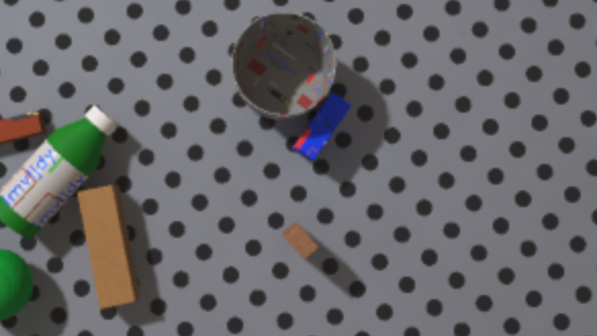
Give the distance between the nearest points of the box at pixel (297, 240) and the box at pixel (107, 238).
Approximately 14.7 centimetres
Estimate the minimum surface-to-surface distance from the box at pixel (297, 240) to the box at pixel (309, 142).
Approximately 6.1 centimetres
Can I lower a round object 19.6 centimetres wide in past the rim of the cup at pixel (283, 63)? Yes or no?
No
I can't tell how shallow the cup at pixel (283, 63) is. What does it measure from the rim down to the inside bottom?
Approximately 7.4 centimetres
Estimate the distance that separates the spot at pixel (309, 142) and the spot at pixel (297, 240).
Approximately 9.3 centimetres
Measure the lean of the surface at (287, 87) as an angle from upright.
Approximately 90°
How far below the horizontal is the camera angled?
Approximately 86°
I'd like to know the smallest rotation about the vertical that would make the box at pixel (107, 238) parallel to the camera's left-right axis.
Approximately 78°
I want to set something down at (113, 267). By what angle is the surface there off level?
Approximately 0°
